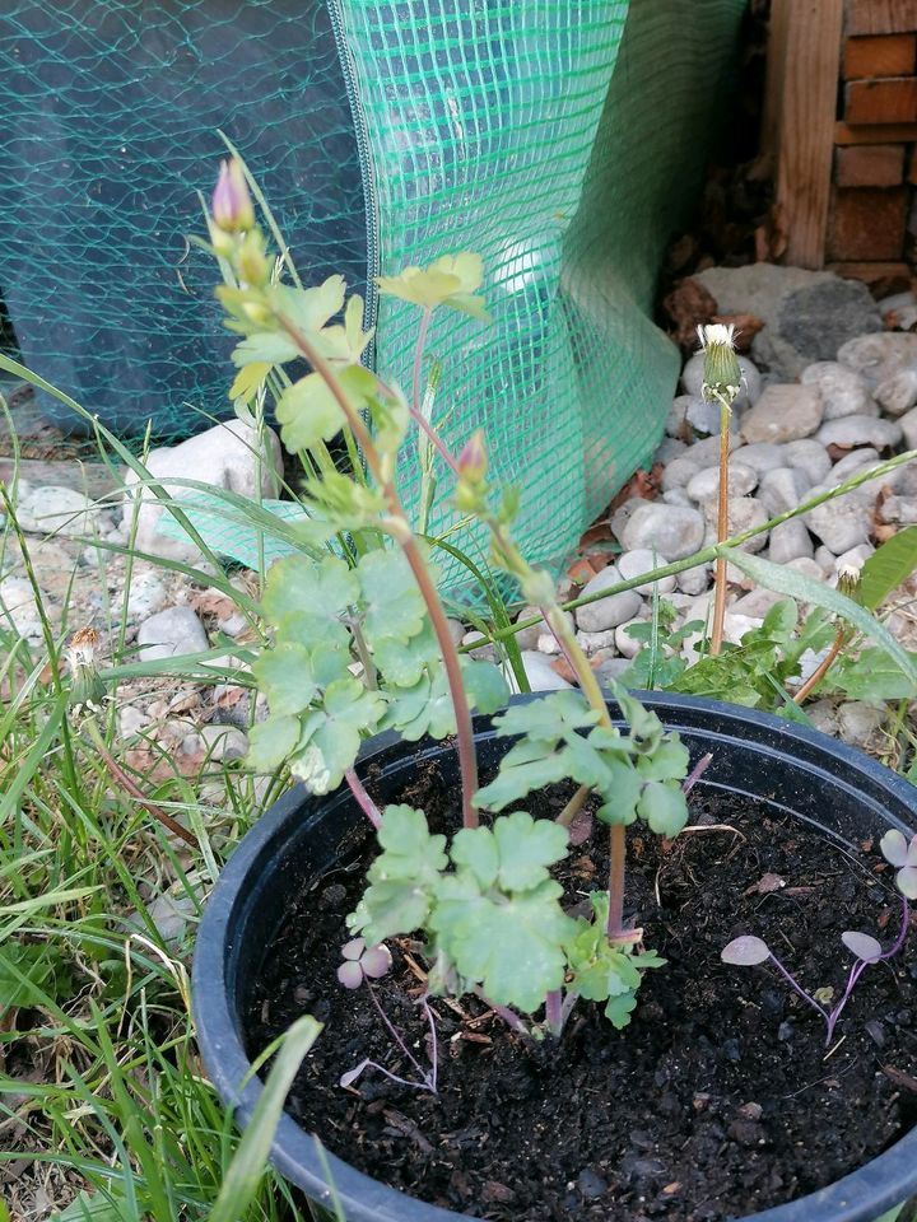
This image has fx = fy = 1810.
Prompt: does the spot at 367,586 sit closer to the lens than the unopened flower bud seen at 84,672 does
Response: Yes.

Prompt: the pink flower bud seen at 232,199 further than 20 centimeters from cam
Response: Yes.

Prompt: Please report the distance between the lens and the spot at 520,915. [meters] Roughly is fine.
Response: 0.53 meters.

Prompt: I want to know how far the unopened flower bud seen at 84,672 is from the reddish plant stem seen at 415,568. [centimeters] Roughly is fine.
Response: 25 centimeters.

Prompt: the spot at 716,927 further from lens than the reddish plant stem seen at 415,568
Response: Yes.

